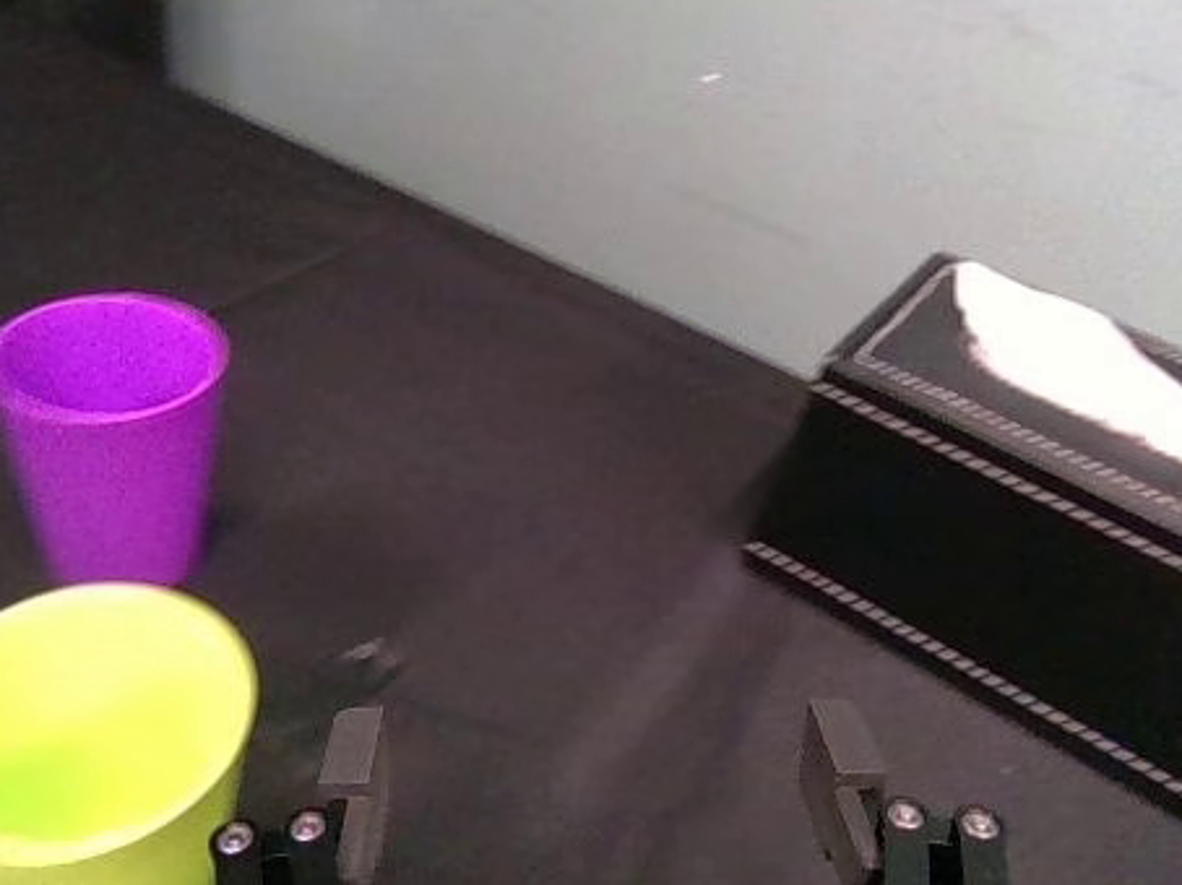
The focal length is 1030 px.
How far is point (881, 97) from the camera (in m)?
0.677
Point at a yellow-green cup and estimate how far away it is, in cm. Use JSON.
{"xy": [82, 784], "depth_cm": 24.0}
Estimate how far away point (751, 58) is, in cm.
71.7
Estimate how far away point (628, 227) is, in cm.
83.4
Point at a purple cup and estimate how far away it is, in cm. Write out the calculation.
Pixel: (108, 438)
Endpoints: (4, 434), (217, 440)
Apparent size = sqrt((217 - 4)^2 + (440 - 434)^2) = 213 px
True size: about 5.8 cm
Depth = focal length * true size / apparent size = 1030 * 5.8 / 213 = 28.0 cm
